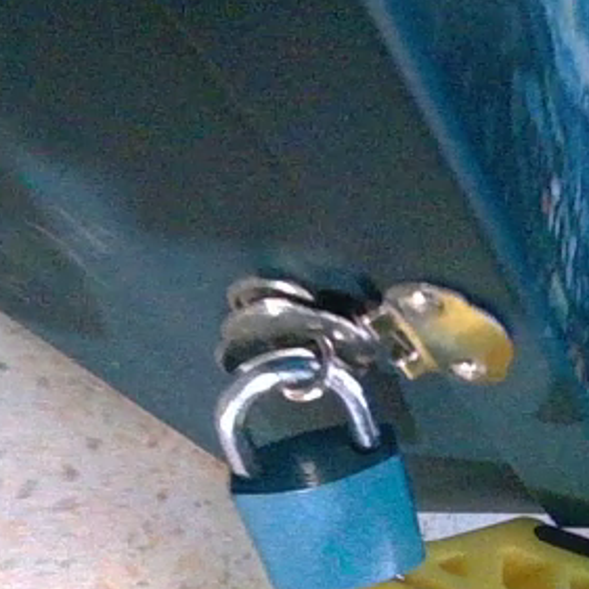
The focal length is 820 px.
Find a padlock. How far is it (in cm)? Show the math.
Location: (325, 502)
Opposite edges: (234, 494), (396, 446)
Size in the image = sqrt((396 - 234)^2 + (494 - 446)^2) = 169 px
True size: about 2.4 cm
Distance from the camera = focal length * true size / size in the image = 820 * 2.4 / 169 = 11.6 cm
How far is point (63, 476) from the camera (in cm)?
13.5
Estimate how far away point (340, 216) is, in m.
0.080
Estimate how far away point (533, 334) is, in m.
0.092
